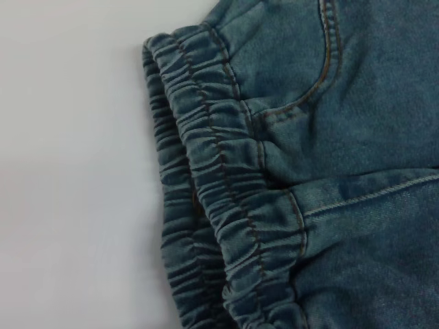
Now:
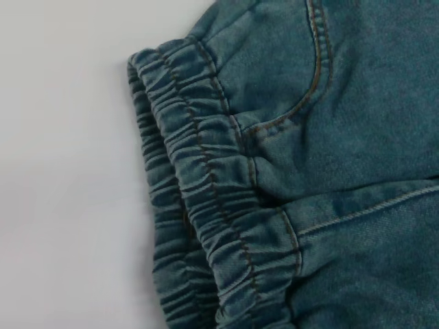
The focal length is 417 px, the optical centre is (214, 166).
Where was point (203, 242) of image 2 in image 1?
[211, 220]
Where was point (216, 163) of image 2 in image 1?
[226, 145]
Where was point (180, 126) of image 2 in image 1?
[192, 108]
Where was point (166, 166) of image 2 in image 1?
[177, 147]
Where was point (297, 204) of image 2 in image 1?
[304, 187]
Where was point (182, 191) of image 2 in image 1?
[192, 170]
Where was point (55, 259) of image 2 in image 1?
[65, 232]
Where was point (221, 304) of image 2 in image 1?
[227, 279]
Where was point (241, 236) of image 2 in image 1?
[249, 214]
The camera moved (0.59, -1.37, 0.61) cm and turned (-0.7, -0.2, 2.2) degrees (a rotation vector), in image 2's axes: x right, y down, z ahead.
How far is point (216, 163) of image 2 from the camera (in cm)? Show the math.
In image 1: (226, 145)
Lens distortion: small
With the camera's turn undone = (226, 145) rotated by (0.7, 0.2, -2.2) degrees = (227, 139)
Shift in y = 139 - 163 = -24 px
Pixels from centre = 139 - 166 = -27 px
Depth = (focal length × move down - pixels from centre × move ahead) / shift = (417 × (-1.37) - (-27) × 0.61) / (-24) = (-571.29 - (-16.47)) / (-24) = -554.82 / (-24) = 23.1 cm
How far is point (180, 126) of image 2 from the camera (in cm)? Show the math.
In image 1: (192, 108)
Lens distortion: small
With the camera's turn undone = (192, 108) rotated by (0.7, 0.2, -2.2) degrees = (191, 104)
Shift in y = 104 - 126 = -22 px
Pixels from centre = 104 - 166 = -62 px
Depth = (focal length × move down - pixels from centre × move ahead) / shift = (417 × (-1.37) - (-62) × 0.61) / (-22) = (-571.29 - (-37.82)) / (-22) = -533.47 / (-22) = 24.2 cm
